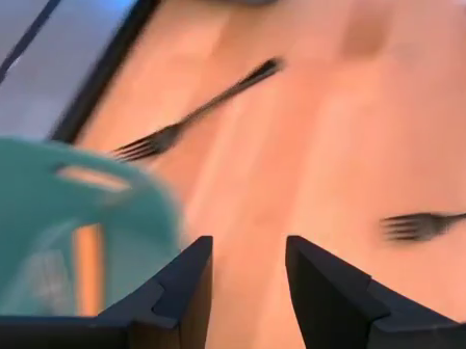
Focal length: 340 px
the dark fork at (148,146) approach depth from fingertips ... 9.6 inches
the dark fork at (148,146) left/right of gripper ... left
